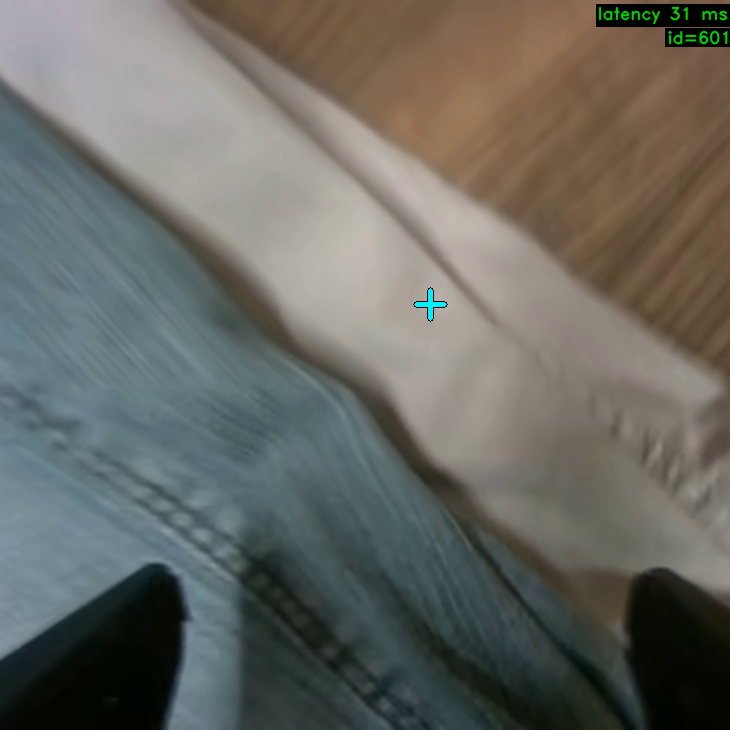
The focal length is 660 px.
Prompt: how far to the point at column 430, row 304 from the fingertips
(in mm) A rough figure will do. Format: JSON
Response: {"result_mm": 60}

